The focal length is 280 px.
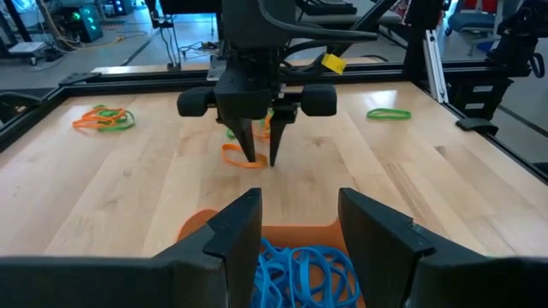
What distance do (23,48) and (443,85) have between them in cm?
456.7

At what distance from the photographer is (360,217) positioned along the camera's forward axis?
86 mm

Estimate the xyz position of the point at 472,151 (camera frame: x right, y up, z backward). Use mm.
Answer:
(279, 8, -392)

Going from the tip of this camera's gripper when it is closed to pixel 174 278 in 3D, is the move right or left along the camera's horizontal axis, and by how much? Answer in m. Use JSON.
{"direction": "left", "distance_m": 0.023}

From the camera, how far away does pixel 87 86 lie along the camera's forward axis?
0.55 m

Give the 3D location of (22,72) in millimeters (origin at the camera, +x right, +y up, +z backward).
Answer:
(-2878, 957, -3117)

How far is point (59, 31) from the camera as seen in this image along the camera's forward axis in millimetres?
3687

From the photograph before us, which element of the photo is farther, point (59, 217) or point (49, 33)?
point (49, 33)

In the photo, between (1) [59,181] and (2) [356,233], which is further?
(1) [59,181]

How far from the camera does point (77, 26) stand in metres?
3.88

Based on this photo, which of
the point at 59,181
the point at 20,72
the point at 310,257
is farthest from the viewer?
the point at 20,72

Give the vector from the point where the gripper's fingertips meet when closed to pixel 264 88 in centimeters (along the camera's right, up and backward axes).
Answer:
(-2.1, 8.1, -14.3)

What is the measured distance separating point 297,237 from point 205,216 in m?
0.08

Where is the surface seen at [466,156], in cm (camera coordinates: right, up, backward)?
(26.3, -0.1, -38.1)

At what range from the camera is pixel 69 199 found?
32.2 centimetres

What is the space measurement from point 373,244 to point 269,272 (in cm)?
14.9

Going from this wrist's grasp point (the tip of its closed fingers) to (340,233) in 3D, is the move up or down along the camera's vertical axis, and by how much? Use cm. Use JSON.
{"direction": "down", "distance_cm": 4.8}

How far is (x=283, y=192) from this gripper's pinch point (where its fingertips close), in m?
0.22

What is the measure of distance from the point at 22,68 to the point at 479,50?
496.1 cm

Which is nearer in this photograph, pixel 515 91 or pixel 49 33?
pixel 515 91

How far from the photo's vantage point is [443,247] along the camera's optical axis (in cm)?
6.2

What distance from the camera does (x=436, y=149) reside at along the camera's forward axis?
39.7 cm

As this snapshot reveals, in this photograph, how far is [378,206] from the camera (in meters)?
0.09

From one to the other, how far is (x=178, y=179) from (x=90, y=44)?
15.505ft

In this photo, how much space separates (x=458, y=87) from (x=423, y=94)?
5.43 inches

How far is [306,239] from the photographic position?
0.798 ft

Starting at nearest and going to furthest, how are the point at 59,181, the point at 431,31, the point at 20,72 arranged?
the point at 59,181 → the point at 431,31 → the point at 20,72
